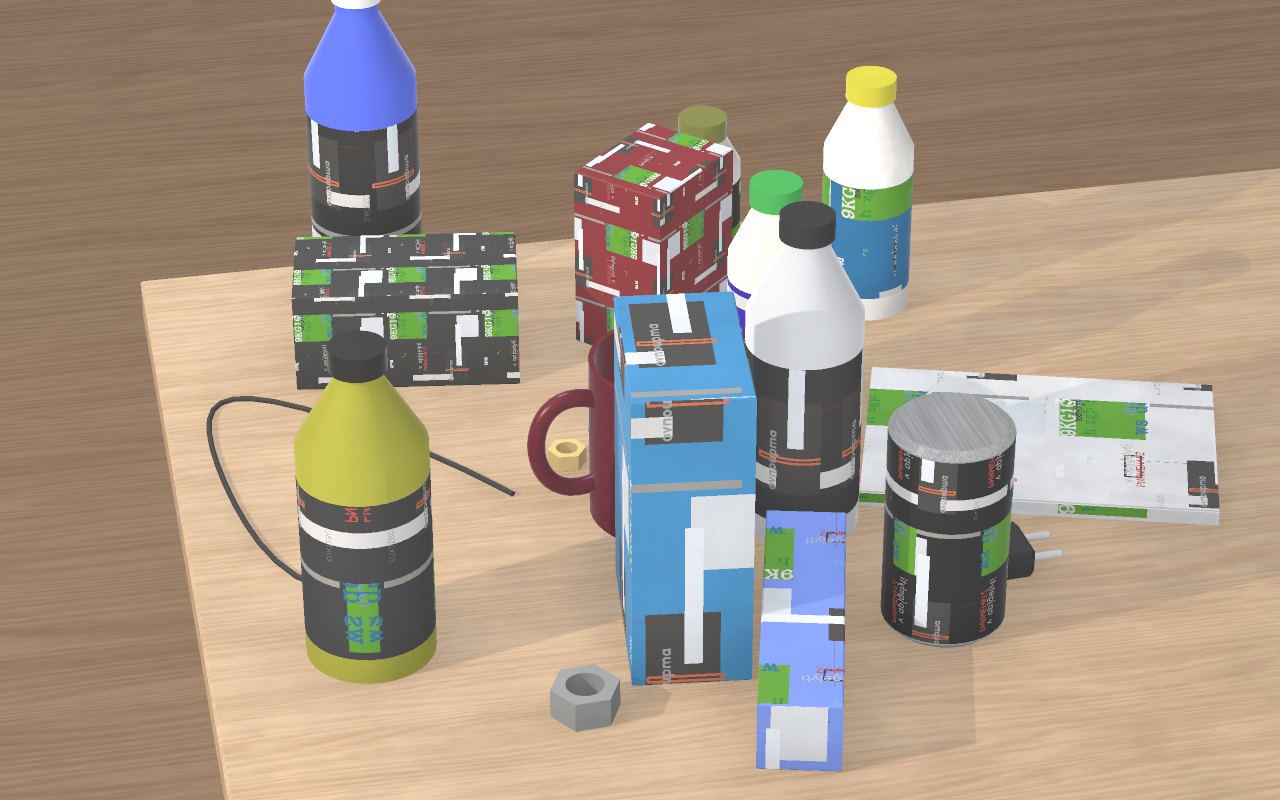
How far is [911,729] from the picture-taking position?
1795mm

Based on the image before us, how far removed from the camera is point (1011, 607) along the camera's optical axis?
1.888m

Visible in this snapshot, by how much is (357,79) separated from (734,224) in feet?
0.863

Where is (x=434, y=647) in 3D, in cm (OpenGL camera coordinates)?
(-10.8, -13.0, -185.1)

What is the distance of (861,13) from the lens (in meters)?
4.534

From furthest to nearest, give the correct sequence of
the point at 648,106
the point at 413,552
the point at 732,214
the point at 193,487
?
the point at 648,106
the point at 732,214
the point at 193,487
the point at 413,552

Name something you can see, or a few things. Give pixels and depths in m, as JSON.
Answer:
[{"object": "book", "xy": [1077, 442], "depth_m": 2.012}, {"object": "can", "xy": [947, 518], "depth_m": 1.809}]

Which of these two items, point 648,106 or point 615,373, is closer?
point 615,373

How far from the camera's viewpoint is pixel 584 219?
208.2cm

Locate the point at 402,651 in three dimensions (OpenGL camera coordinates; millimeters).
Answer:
(-123, -130, -1825)

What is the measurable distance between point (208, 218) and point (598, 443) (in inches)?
86.61

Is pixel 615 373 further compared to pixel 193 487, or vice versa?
pixel 193 487

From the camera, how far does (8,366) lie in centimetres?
377.9

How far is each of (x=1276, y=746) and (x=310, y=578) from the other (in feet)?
1.636

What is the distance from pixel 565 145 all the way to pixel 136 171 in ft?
1.671

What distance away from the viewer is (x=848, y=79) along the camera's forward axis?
2092 millimetres

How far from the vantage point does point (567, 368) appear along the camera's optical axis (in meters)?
2.102

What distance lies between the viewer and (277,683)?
1.830m
